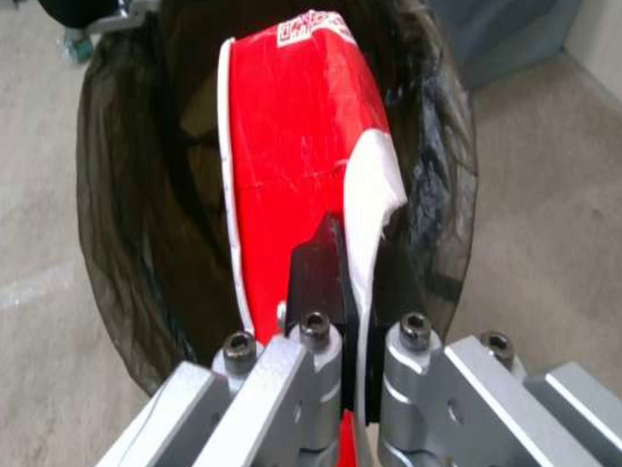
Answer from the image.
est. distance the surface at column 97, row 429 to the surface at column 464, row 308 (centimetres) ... 58
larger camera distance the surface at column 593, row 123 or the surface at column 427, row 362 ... surface at column 593, row 123
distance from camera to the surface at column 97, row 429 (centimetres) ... 56
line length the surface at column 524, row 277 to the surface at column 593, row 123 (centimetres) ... 32
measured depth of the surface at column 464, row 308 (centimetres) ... 56
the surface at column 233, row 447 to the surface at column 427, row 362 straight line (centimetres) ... 5
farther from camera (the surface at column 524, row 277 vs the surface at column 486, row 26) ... surface at column 486, row 26
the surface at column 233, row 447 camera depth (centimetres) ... 6
